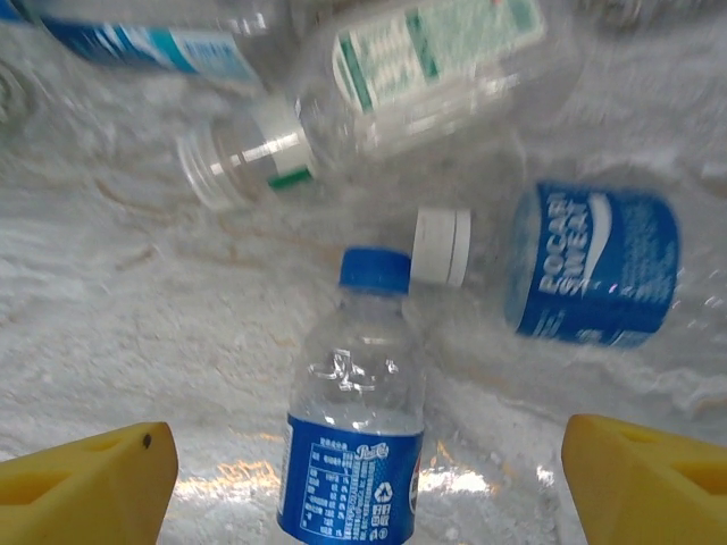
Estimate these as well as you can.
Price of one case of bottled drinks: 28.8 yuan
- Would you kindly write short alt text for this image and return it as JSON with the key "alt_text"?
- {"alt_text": "Plastic drink bottles lying on a marbled grey surface, seen between two yellow gripper fingers"}
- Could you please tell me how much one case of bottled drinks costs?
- One case of bottled drinks costs 28.8 yuan.
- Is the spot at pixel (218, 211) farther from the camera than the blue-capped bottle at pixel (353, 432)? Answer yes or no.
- yes
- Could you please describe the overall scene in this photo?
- Several clear plastic drink bottles with labels lie on a grey, marbled, shiny surface. Two yellow gripper fingers reach in from the lower left and lower right corners.
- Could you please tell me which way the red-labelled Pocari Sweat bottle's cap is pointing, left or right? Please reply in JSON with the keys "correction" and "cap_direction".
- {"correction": "The Pocari Sweat bottle's label is blue, not red.", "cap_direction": "left"}
